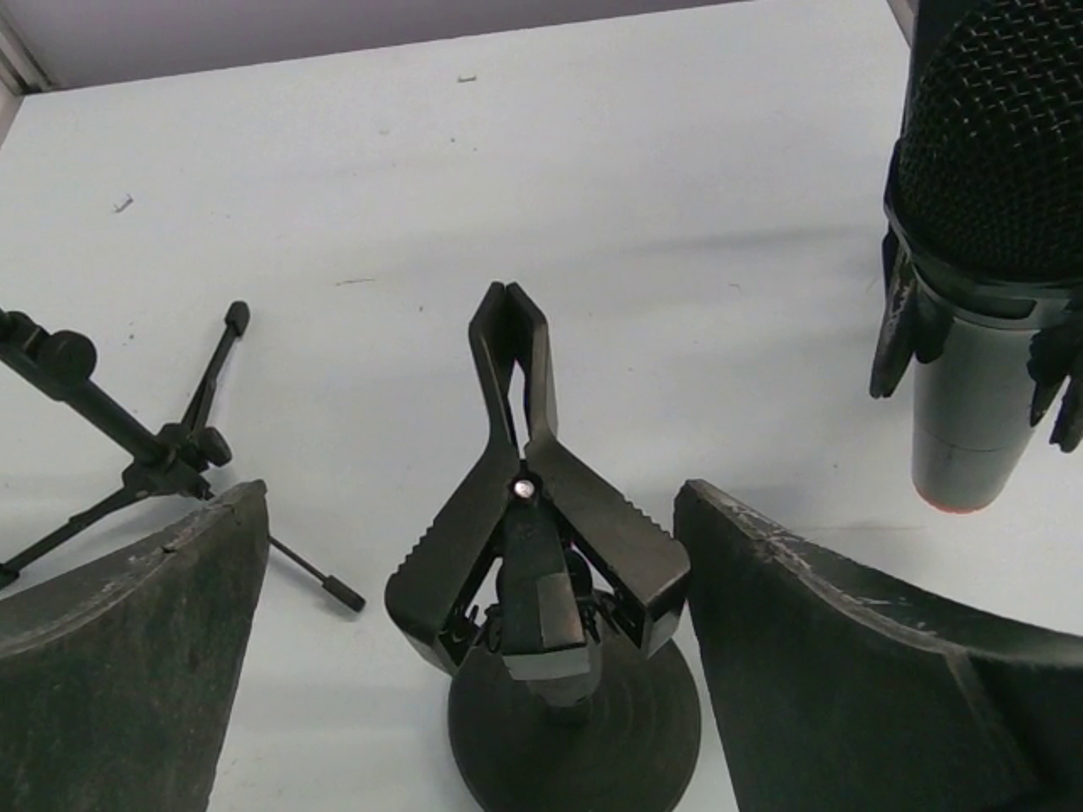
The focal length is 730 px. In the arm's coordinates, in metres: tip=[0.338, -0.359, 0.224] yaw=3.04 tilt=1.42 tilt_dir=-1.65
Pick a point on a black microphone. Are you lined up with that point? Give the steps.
Black microphone: at (1039, 173)
Spot straight below the gripper: (471, 500)
Error right in the picture ≈ 0.103 m
Error up in the picture ≈ 0.034 m
Picture right, in the arm's axes = (cos(yaw), sin(yaw)) = (cos(3.04), sin(3.04)) = (-0.995, 0.101)
Picture up, in the arm's axes = (-sin(yaw), cos(yaw)) = (-0.101, -0.995)
Move = error right × picture right + error up × picture up = 0.103 × (-0.995, 0.101) + 0.034 × (-0.101, -0.995) = (-0.106, -0.023) m
Goal = tip + move = (0.338, -0.359) + (-0.106, -0.023) = (0.232, -0.382) m
Length of the move = √((-0.106)² + (-0.023)²) = 0.108 m
Lined up (within 0.02 m)? 0.108 ≥ 0.02, so no
